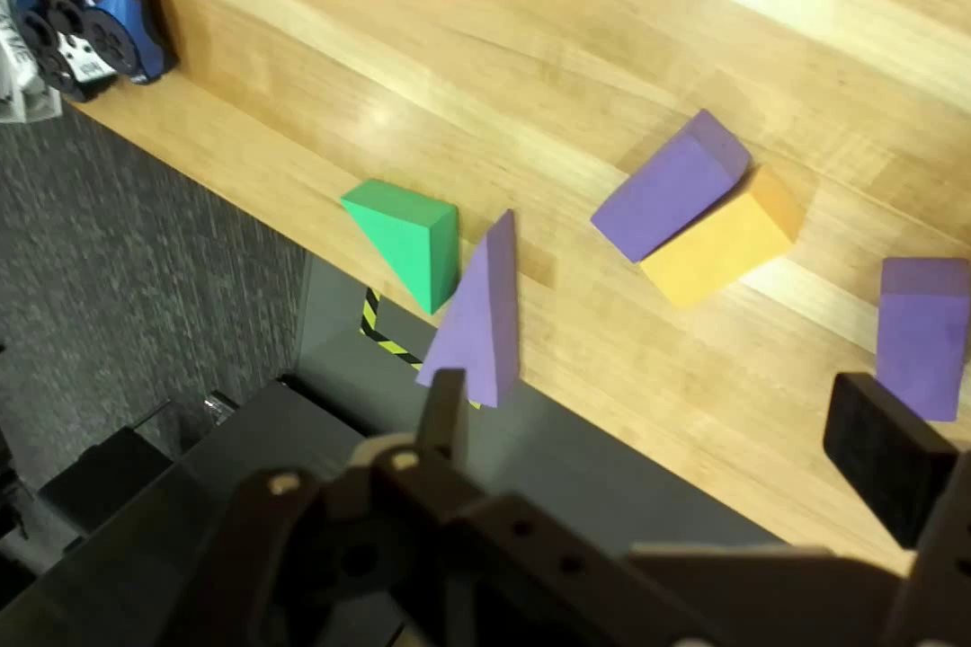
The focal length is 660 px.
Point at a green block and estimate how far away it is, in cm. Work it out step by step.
Location: (405, 221)
Endpoints: (384, 257), (451, 205)
Size in pixels = sqrt((451 - 384)^2 + (257 - 205)^2) = 85 px
Real size ≈ 5.9 cm
Depth = focal length * real size / size in pixels = 660 * 5.9 / 85 = 45.8 cm
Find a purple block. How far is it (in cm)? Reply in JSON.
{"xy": [925, 286], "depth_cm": 31.5}
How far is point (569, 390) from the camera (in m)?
0.497
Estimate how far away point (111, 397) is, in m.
3.514
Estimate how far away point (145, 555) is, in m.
1.975
